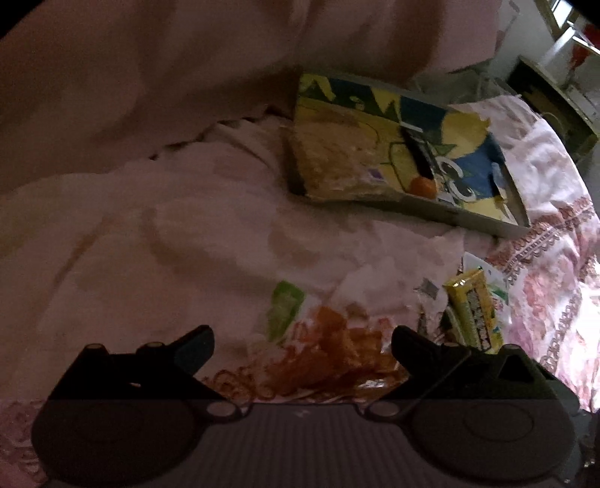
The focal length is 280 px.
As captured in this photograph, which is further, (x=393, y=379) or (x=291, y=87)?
(x=291, y=87)

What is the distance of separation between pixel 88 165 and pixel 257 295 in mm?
231

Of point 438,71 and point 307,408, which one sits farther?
point 438,71

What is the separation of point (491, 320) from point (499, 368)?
0.222m

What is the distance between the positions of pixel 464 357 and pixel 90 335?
0.199 meters

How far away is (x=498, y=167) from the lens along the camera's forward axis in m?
0.367

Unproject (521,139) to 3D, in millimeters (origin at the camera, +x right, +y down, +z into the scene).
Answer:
(456, -254, 409)

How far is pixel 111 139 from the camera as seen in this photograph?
240 mm

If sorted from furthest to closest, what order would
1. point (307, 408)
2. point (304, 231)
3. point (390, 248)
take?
point (390, 248) > point (304, 231) > point (307, 408)

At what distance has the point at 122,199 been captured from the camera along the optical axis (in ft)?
0.579

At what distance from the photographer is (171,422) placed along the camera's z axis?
0.167 feet

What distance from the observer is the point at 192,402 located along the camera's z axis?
0.060m

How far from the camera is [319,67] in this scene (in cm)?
37.0

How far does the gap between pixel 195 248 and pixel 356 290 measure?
0.407 feet

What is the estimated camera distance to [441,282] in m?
0.259

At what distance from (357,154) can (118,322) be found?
240 millimetres

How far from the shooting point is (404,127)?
37.2cm

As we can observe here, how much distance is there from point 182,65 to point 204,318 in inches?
11.70

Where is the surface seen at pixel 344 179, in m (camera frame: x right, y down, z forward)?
(0.034, -0.068, 0.227)

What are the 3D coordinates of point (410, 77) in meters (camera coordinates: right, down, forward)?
(0.181, -0.313, 0.375)

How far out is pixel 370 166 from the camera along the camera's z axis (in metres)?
0.242

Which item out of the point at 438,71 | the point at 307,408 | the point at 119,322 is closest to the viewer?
the point at 307,408

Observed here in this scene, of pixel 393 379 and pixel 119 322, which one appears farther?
pixel 393 379
